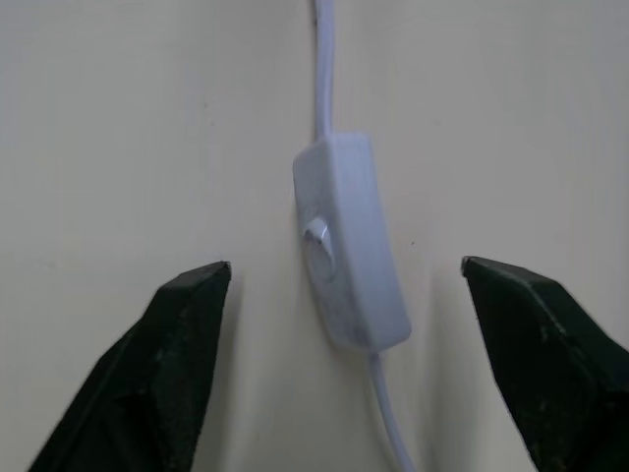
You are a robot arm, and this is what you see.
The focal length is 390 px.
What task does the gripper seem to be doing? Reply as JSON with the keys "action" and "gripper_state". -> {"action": "lining up to grasp the object between the fingers", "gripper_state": "open"}
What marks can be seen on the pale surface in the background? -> A few tiny dark specks
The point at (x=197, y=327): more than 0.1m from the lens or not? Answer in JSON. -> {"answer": false}
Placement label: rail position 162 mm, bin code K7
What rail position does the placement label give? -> 162 mm
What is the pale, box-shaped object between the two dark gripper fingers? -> It is an inline switch on a cord.
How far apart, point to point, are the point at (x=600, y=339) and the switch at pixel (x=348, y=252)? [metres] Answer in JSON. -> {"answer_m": 0.052}
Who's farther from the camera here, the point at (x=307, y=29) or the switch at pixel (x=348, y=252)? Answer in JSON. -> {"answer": "point at (x=307, y=29)"}
